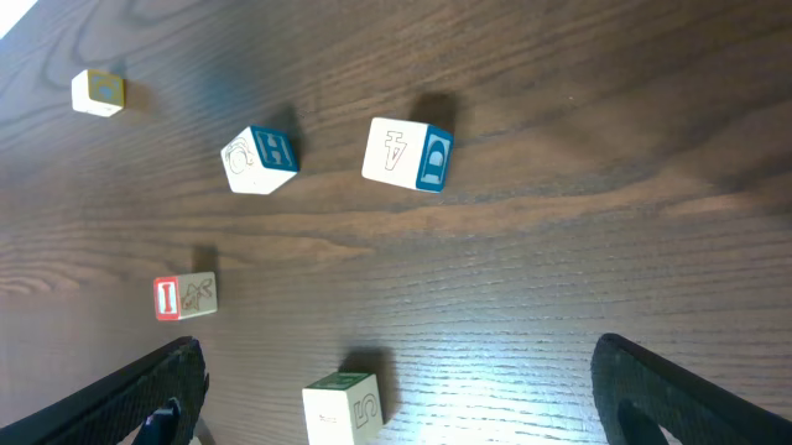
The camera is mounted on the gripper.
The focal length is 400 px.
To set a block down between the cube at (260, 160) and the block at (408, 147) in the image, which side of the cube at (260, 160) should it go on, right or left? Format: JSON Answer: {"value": "right"}
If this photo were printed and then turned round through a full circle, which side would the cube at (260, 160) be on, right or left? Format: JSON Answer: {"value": "left"}
